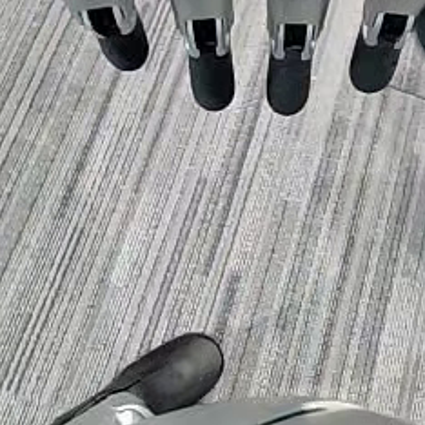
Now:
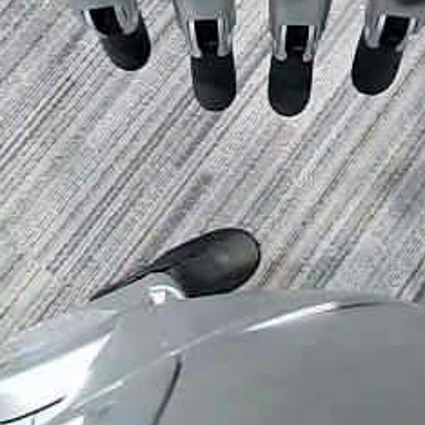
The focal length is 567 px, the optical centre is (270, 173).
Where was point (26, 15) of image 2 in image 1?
[15, 183]
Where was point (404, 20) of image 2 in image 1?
on the gripper
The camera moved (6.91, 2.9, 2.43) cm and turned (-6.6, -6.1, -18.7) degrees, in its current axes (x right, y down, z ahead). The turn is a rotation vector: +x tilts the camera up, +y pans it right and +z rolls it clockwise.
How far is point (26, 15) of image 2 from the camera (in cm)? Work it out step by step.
In image 1: (15, 183)
Lens distortion: small
Without the rotation = (15, 183) rotated by (6.6, 6.1, 18.7) degrees = (101, 49)
Parallax in x = 101 - 26 = 75 px
Pixels from centre = 101 - 270 = -169 px
Depth = (focal length · move right - pixels from centre · move ahead) / parallax = (567 · 6.91 - (-169) · 2.43) / 75 = (3917.97 - (-410.67)) / 75 = 4328.64 / 75 = 57.7 cm
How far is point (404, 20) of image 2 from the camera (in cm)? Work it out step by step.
In image 1: it moves with the camera, so can't triangulate
Depth by eye ≈ 14.4 cm
